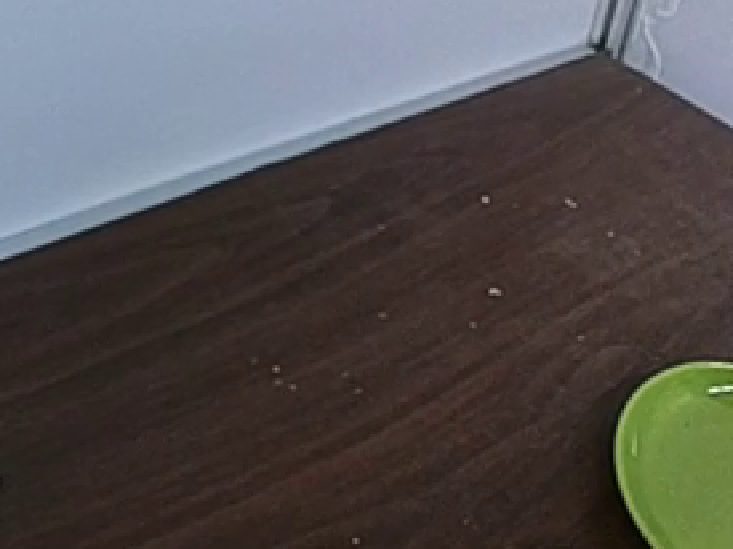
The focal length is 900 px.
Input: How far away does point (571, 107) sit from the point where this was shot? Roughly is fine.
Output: From the viewpoint of this photo, point (571, 107) is 27 in away.
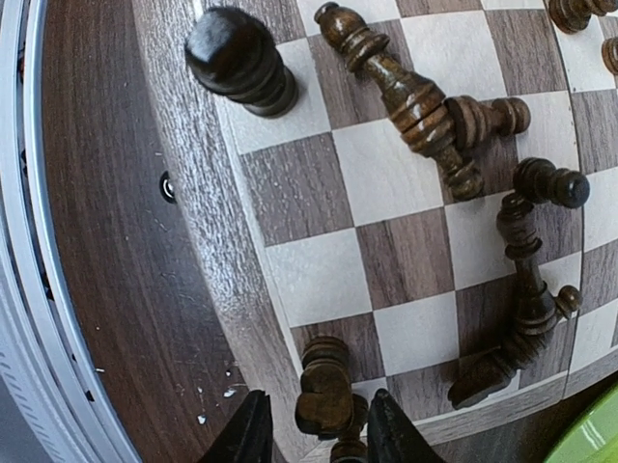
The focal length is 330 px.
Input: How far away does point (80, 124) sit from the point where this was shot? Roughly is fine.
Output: From the viewpoint of this photo, point (80, 124) is 5 in away.
